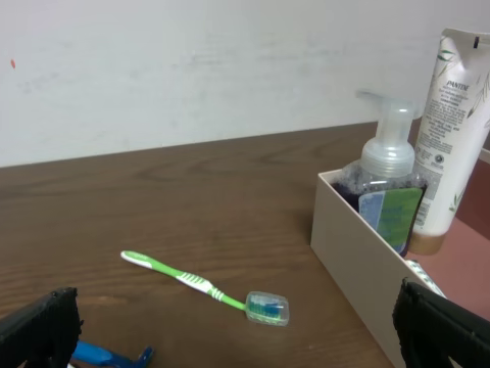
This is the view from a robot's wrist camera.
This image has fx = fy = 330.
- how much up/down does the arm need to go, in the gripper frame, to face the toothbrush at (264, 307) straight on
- down by 14.1 cm
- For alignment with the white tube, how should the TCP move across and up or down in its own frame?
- right by 19.3 cm, up by 4.9 cm
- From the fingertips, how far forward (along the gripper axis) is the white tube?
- 20.0 cm
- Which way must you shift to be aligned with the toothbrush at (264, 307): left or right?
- right
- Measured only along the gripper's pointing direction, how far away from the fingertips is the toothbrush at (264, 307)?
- 13.2 cm
